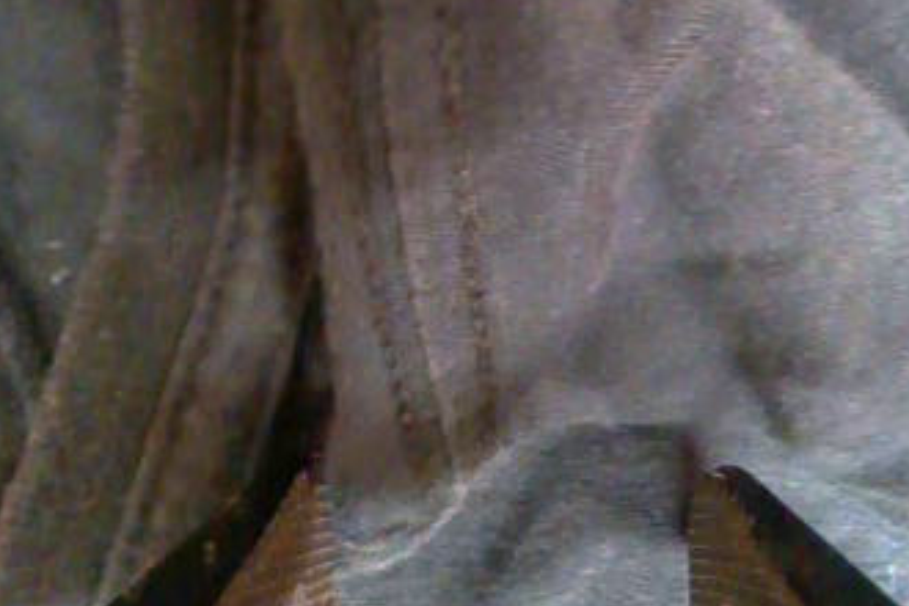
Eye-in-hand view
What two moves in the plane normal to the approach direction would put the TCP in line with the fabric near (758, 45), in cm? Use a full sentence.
Pointing the fingers straight at the fabric near (758, 45) calls for a shift of 2.5 centimeters to the right and 4.5 centimeters up.
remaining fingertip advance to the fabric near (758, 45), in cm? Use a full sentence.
Measured along the approach axis, the fingertips are short of the fabric near (758, 45) by 1.6 centimeters.
